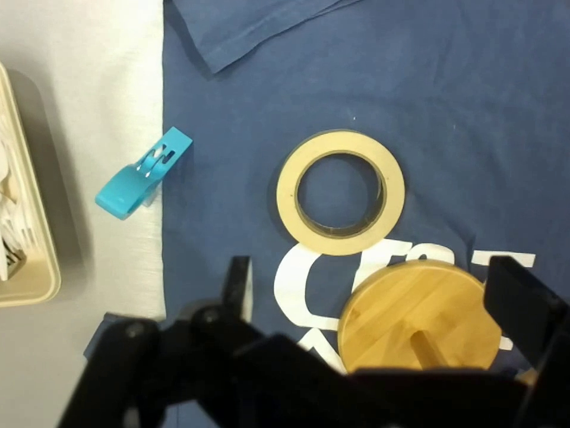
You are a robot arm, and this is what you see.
Give me the range from the camera to the spot at <405, 72>. Answer: approx. 14.8 inches
Give a pixel on the blue T-shirt, and its distance along the optical axis in inches. Answer: <494, 143>, 15.6 inches
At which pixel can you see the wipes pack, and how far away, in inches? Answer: I can't tell, because I don't see any wipes pack.
